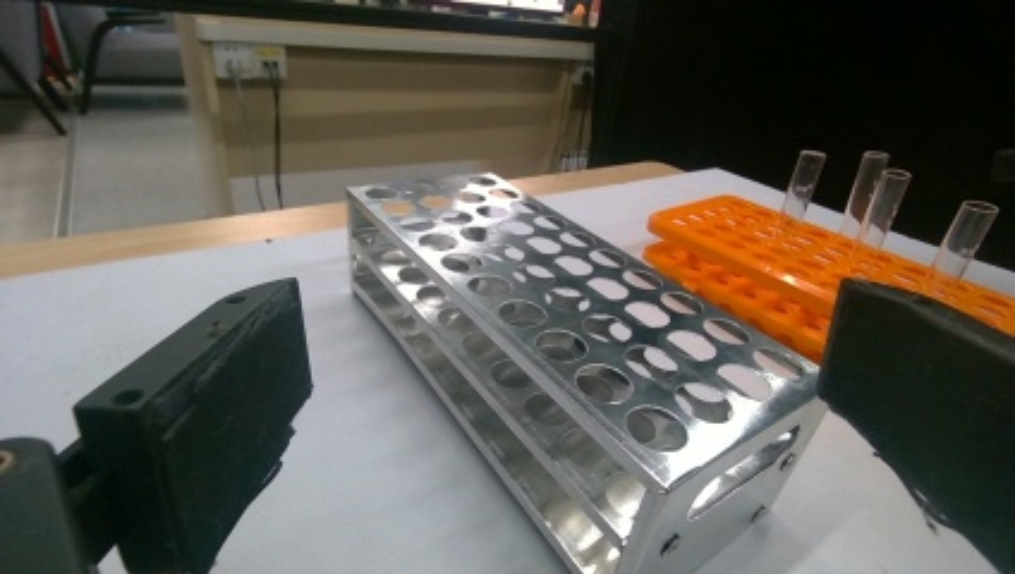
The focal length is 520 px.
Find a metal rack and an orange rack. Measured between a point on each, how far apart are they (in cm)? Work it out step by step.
Metal rack: at (635, 410), depth ≈ 16.4 cm
Orange rack: at (767, 264), depth ≈ 34.0 cm
Gap in the image plane ≈ 14.1 cm
Depth gap = 34.0 - 16.4 = 17.6 cm
Straight-line distance = √(gap in the image plane² + depth gap²) = √(14.1² + 17.6²) = 22.6 cm
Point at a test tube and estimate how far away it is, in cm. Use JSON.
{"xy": [894, 182], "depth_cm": 30.7}
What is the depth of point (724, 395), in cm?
17.6
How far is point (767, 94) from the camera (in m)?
1.266
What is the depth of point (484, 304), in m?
0.209
